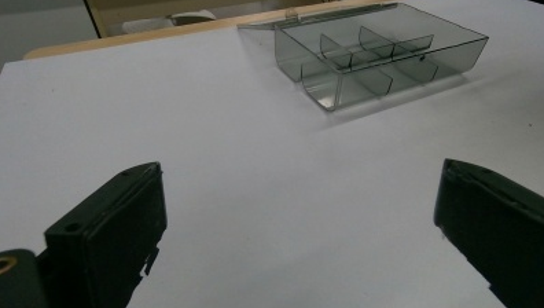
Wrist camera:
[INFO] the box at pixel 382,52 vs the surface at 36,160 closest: surface at 36,160
